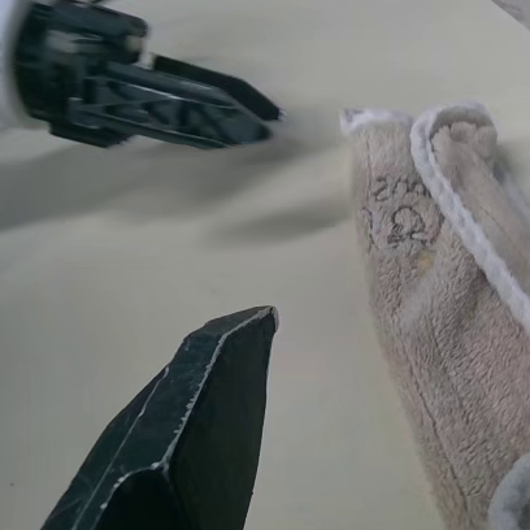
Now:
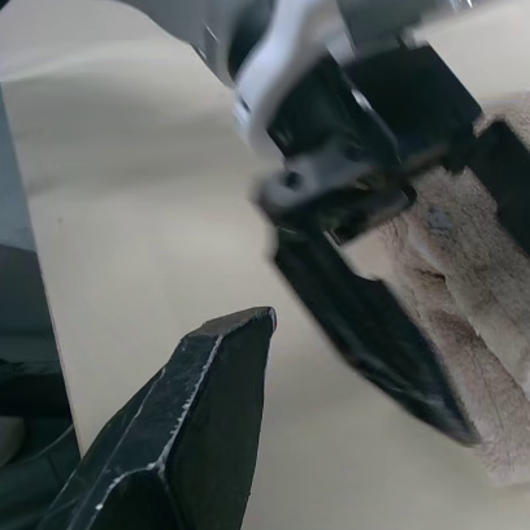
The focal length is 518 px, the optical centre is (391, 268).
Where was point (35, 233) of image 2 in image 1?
out of view
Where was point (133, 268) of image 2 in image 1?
out of view
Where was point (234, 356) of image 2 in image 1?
on the gripper
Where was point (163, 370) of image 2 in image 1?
on the gripper
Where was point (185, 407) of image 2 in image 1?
on the gripper
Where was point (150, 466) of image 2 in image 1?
on the gripper
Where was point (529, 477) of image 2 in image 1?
out of view
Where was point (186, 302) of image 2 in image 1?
out of view
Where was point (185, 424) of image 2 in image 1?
on the gripper
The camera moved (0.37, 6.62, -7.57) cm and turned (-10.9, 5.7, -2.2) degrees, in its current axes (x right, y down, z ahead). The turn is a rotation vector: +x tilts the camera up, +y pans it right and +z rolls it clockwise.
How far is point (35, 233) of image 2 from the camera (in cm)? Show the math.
Same point in image 1: out of view, so can't triangulate
Depth by eye ≈ 24.6 cm
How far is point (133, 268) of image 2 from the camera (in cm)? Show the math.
Same point in image 1: out of view, so can't triangulate
Depth by eye ≈ 24.1 cm
